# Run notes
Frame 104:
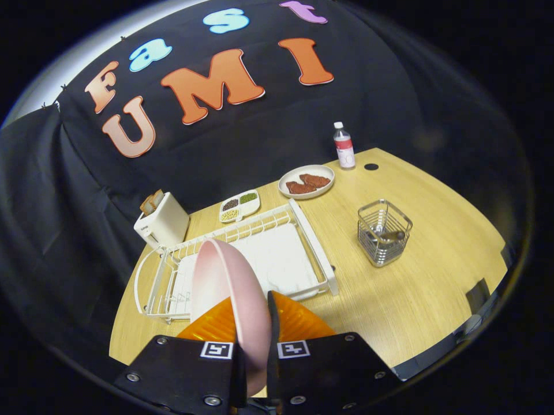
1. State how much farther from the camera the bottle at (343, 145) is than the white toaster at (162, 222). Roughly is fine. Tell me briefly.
The gap is 8 cm.
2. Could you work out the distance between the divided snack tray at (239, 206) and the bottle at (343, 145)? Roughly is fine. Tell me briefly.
The distance is about 44 cm.
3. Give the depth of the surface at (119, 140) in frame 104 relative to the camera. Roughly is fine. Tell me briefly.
I'd say 59 cm.
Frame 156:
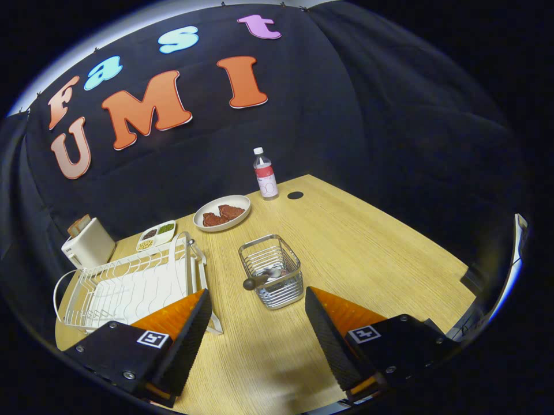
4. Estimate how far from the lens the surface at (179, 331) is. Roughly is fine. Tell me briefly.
Its depth is about 7 cm.
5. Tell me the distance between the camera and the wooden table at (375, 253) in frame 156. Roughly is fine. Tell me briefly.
About 32 cm.
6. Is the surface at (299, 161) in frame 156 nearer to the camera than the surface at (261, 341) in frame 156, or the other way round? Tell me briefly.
The surface at (261, 341) in frame 156 is closer.
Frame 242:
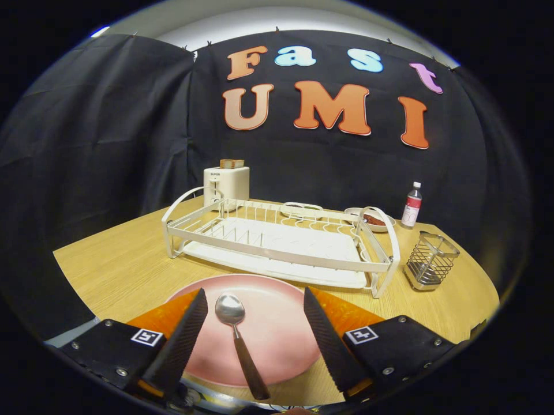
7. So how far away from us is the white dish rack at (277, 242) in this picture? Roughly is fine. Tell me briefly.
It's 41 cm away.
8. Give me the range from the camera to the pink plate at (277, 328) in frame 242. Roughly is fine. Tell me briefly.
Depth: 18 cm.
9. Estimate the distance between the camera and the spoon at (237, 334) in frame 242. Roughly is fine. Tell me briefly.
Estimated at 16 cm.
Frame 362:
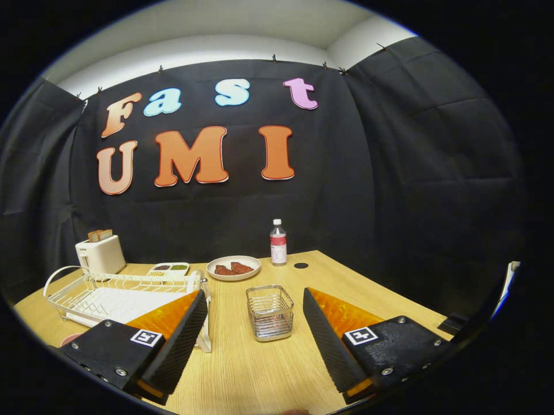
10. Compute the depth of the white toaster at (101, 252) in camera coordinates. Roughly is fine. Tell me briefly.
41 cm, roughly.
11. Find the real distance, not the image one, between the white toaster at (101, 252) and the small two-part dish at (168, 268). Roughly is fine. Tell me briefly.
Looks like 27 cm.
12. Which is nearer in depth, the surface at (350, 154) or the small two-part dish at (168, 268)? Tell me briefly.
That would be the small two-part dish at (168, 268).
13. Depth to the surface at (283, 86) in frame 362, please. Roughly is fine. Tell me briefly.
Depth: 84 cm.
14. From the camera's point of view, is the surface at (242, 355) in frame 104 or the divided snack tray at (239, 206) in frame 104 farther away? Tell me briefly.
The divided snack tray at (239, 206) in frame 104, by depth.
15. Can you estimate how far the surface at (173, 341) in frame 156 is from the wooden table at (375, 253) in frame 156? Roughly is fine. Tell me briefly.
They're about 36 cm apart.
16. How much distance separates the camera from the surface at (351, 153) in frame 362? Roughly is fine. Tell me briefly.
It's roughly 87 cm from the lens.
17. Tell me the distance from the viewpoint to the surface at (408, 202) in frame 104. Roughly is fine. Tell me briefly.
About 43 cm.
